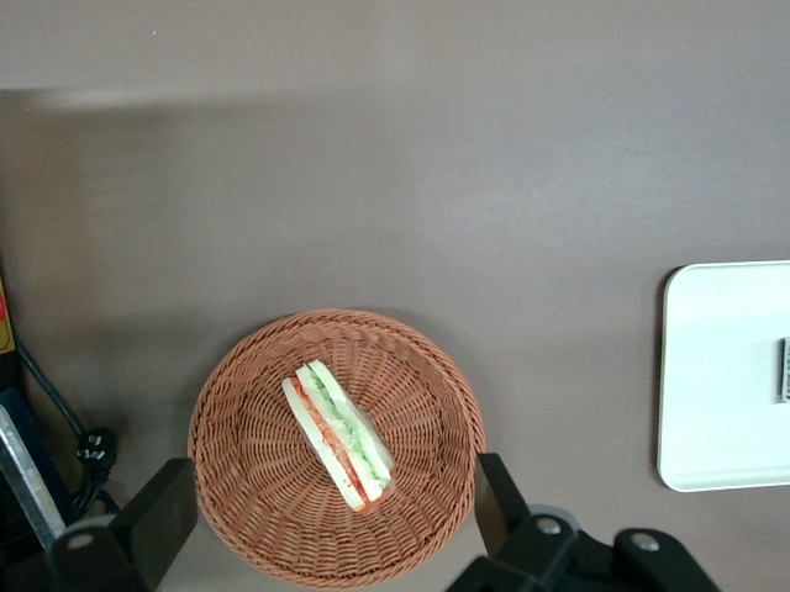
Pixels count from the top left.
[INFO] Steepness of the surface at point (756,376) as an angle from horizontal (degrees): 1
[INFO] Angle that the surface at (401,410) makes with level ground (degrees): 5
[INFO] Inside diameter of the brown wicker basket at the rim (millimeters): 271
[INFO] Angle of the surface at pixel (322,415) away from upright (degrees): 49
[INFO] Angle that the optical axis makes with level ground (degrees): 83
